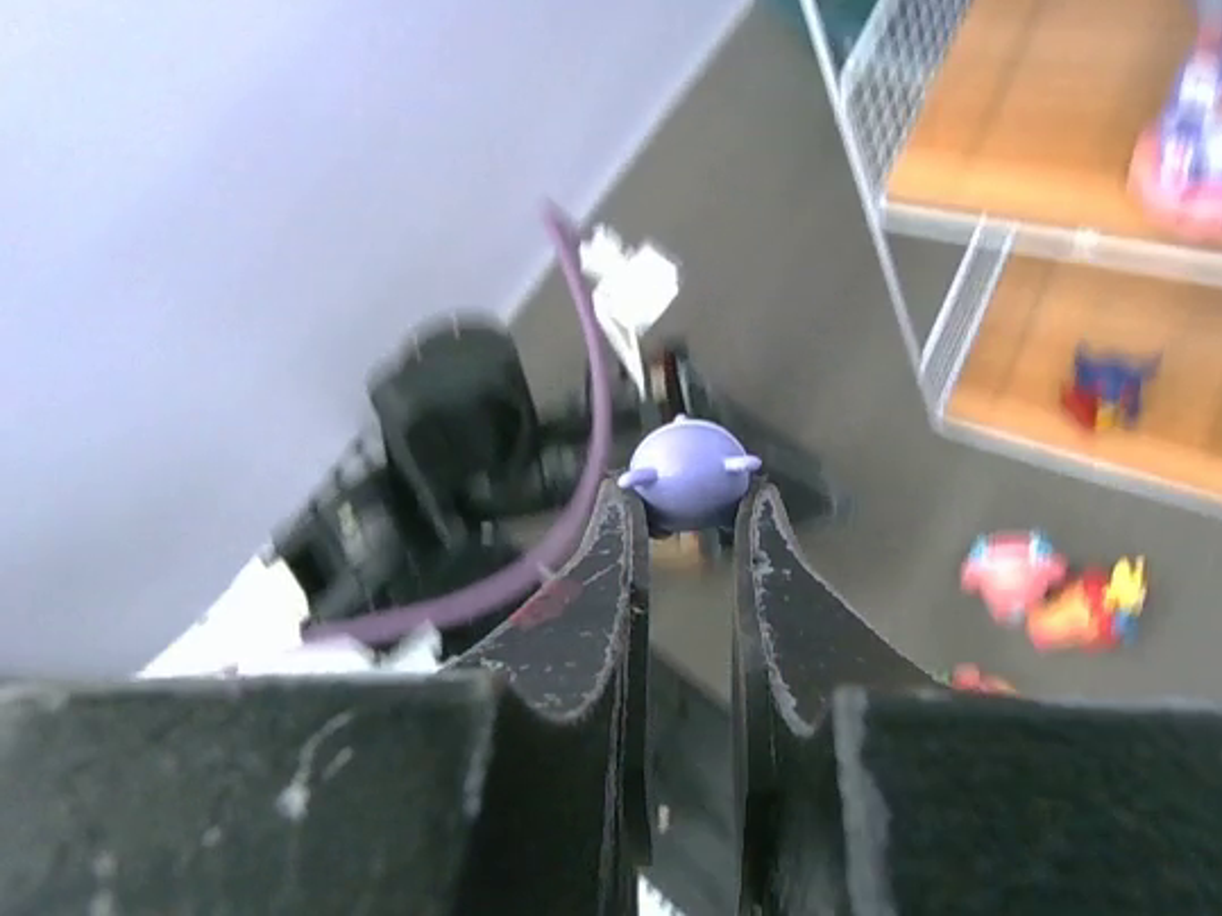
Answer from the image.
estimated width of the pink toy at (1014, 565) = 4.8 centimetres
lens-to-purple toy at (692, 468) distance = 13.6 centimetres
